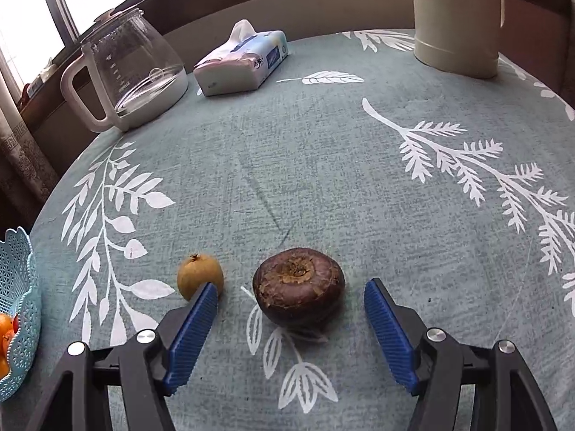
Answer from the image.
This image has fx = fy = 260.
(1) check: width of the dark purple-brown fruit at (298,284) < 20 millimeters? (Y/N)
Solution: N
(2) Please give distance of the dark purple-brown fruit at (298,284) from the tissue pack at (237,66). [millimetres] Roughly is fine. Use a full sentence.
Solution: The vector from the dark purple-brown fruit at (298,284) to the tissue pack at (237,66) has a length of 281 millimeters.
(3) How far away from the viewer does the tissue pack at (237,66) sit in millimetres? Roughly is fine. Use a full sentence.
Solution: The tissue pack at (237,66) is at a depth of 281 millimeters.
